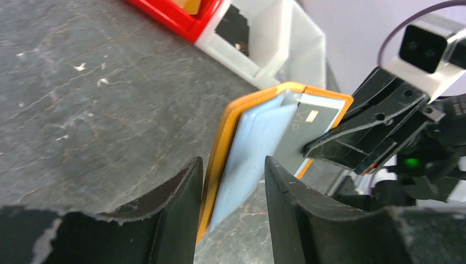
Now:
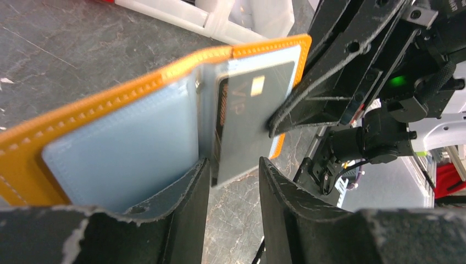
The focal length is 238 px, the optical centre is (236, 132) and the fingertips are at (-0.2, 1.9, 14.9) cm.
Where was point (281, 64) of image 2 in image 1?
[330, 107]
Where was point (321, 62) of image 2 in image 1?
[355, 119]
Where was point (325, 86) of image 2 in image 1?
[351, 138]
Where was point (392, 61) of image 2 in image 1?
[405, 138]
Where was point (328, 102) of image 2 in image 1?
[350, 151]
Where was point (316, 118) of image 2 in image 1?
[337, 160]
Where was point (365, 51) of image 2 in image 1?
[388, 123]
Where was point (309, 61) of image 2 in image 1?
[346, 116]
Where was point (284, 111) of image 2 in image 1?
[319, 141]
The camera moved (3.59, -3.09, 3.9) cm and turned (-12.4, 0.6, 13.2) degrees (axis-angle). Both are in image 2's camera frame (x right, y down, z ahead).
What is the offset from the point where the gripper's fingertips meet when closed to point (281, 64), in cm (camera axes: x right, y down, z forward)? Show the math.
In image 1: (330, 107)
Lens distortion: small
Without the rotation = (330, 107) rotated by (12.4, -0.6, -13.2) degrees = (318, 31)
Parallax in x = 318 - 281 = 37 px
Pixels from centre = 318 - 236 = 82 px
Depth = (focal length * move right - pixels from centre * move ahead) / parallax = (238 * 3.59 - 82 * 3.9) / 37 = (854.42 - 319.8) / 37 = 534.62 / 37 = 14.4 cm
Right of the camera = (x - centre x) * depth / focal length = (281 - 236) * 14.4 / 238 = 2.7 cm
Down from the camera = (y - centre y) * depth / focal length = (64 - 132) * 14.4 / 238 = -4.1 cm
From the fingertips = (right, down, depth) - fingertips = (2.7, -4.1, 14.4) - (-0.2, 1.9, 14.9) = (2.9, -6.0, -0.5) cm
Between the fingers? no
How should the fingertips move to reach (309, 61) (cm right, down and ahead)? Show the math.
In image 1: (346, 116)
Lens distortion: small
Without the rotation = (346, 116) rotated by (12.4, -0.6, -13.2) degrees = (336, 37)
Parallax in x = 336 - 309 = 27 px
Pixels from centre = 336 - 236 = 100 px
Depth = (focal length * move right - pixels from centre * move ahead) / parallax = (238 * 3.59 - 100 * 3.9) / 27 = (854.42 - 390) / 27 = 464.42 / 27 = 17.2 cm
Right of the camera = (x - centre x) * depth / focal length = (309 - 236) * 17.2 / 238 = 5.3 cm
Down from the camera = (y - centre y) * depth / focal length = (61 - 132) * 17.2 / 238 = -5.1 cm
From the fingertips = (right, down, depth) - fingertips = (5.3, -5.1, 17.2) - (-0.2, 1.9, 14.9) = (5.5, -7.0, 2.3) cm
Between the fingers? no
